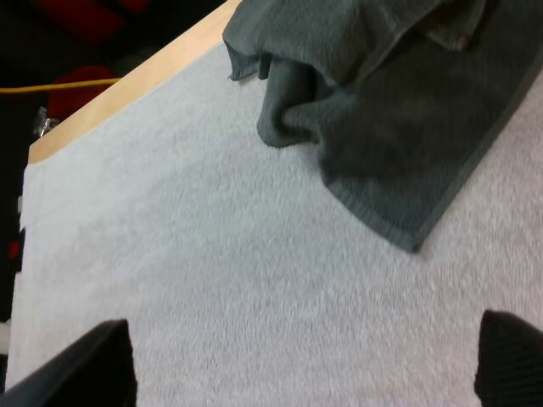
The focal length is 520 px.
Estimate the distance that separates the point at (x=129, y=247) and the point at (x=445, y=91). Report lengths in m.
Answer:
0.417
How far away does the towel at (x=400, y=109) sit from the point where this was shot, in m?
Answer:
0.428
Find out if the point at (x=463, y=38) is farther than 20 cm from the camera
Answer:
yes
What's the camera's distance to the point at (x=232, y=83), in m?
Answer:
0.597
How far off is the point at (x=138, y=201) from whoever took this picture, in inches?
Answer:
25.9
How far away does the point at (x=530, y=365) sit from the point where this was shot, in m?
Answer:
0.083
